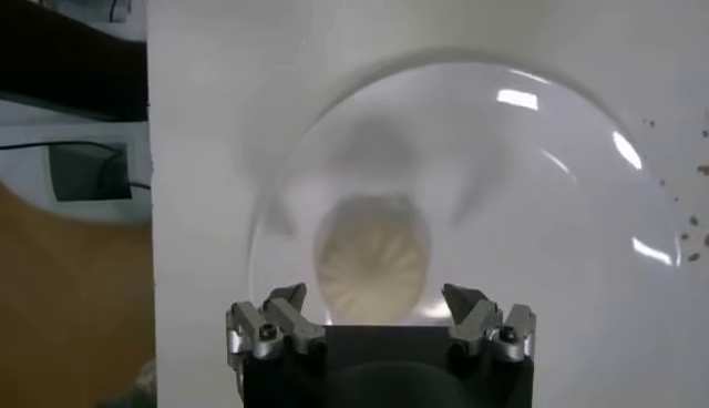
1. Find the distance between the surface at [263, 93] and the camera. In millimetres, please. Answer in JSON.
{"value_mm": 272}
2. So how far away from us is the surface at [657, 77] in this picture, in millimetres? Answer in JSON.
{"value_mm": 276}
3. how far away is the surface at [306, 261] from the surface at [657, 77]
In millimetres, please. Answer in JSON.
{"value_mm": 302}
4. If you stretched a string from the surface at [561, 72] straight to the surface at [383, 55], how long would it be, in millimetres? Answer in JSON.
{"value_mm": 136}
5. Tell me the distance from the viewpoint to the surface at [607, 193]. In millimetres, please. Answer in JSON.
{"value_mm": 268}
